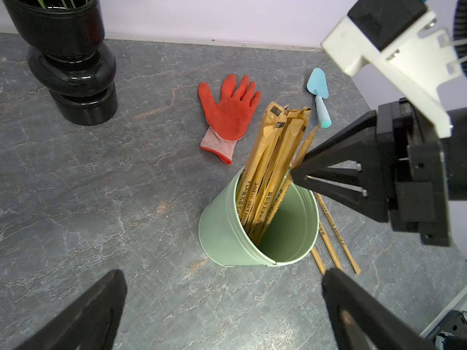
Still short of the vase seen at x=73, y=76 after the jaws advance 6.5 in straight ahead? Yes
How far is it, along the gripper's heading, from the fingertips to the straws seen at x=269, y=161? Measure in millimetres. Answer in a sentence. For the fingertips to be even with the straws seen at x=269, y=161, the arm must advance 116 mm.
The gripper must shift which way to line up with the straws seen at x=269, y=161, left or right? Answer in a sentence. To line up with the straws seen at x=269, y=161, the gripper must shift right.
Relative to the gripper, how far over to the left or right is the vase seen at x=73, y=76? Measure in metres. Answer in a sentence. The left-right offset of the vase seen at x=73, y=76 with respect to the end effector is 0.192 m to the left.
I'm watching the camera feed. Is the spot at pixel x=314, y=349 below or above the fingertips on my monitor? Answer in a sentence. In the picture, the spot at pixel x=314, y=349 is below the fingertips.
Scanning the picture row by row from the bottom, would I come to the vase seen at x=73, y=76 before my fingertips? No.
